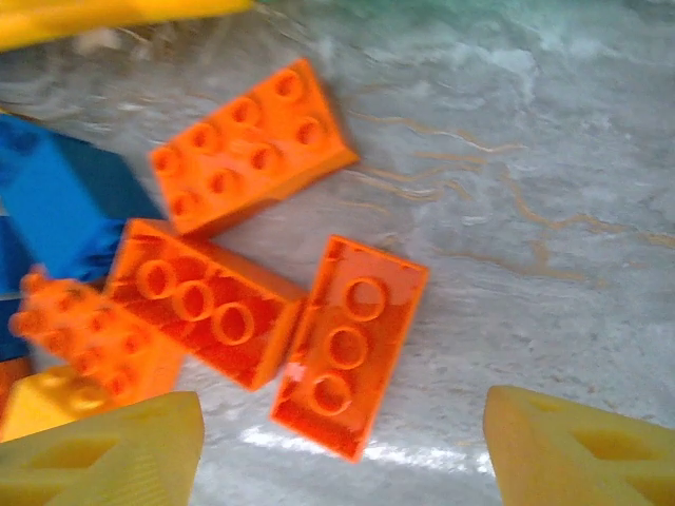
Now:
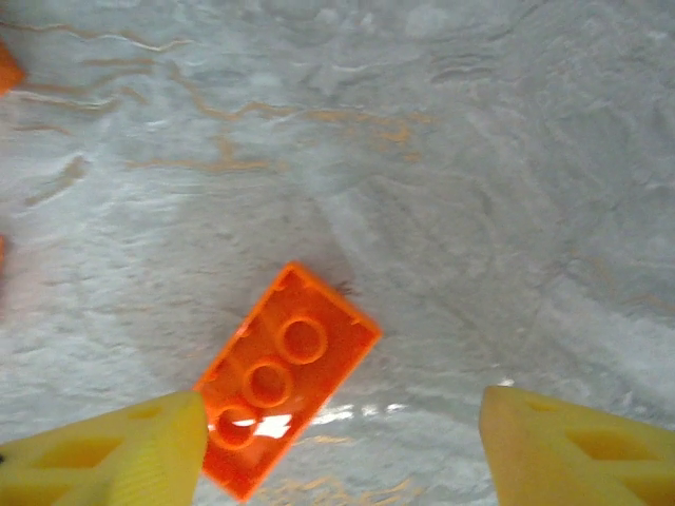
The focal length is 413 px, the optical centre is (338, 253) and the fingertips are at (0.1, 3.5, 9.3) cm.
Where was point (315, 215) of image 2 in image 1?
[629, 339]
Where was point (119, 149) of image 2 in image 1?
[431, 236]
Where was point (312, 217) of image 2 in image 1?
[625, 341]
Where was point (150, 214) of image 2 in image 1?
[449, 301]
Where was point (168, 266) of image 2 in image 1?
[456, 354]
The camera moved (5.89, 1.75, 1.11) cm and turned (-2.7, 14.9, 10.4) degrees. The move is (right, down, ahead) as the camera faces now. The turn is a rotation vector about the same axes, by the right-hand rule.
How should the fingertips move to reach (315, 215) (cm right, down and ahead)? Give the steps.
Same point in image 1: (629, 339)
Lens distortion: small
With the camera's turn undone = (629, 339) rotated by (2.7, -14.9, -10.4) degrees = (497, 271)
Shift in x = 497 − 315 = 182 px
Pixels from centre = 497 − 338 = 159 px
Depth = (focal length × move right − pixels from centre × move ahead) / shift = (413 × 5.89 − 159 × 1.11) / 182 = (2432.57 − 176.49) / 182 = 2256.08 / 182 = 12.4 cm
Right of the camera = (x − centre x) × depth / focal length = (315 − 338) × 12.4 / 413 = -0.7 cm
Down from the camera = (y − centre y) × depth / focal length = (215 − 253) × 12.4 / 413 = -1.1 cm
From the fingertips = (right, down, depth) − fingertips = (-0.7, -1.1, 12.4) − (0.1, 3.5, 9.3) = (-0.8, -4.6, 3.1) cm
Would closing now pinch that exact spot? no
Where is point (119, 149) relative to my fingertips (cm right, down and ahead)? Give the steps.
Same point in image 1: (431, 236)
Lens distortion: small
With the camera's turn undone = (431, 236) rotated by (2.7, -14.9, -10.4) degrees = (317, 210)
Shift in x = 317 − 119 = 198 px
Pixels from centre = 317 − 338 = -21 px
Depth = (focal length × move right − pixels from centre × move ahead) / shift = (413 × 5.89 − (-21) × 1.11) / 198 = (2432.57 − (-23.31)) / 198 = 2455.88 / 198 = 12.4 cm
Right of the camera = (x − centre x) × depth / focal length = (119 − 338) × 12.4 / 413 = -6.6 cm
Down from the camera = (y − centre y) × depth / focal length = (149 − 253) × 12.4 / 413 = -3.1 cm
From the fingertips = (right, down, depth) − fingertips = (-6.6, -3.1, 12.4) − (0.1, 3.5, 9.3) = (-6.7, -6.6, 3.1) cm
Would closing now pinch that exact spot? no
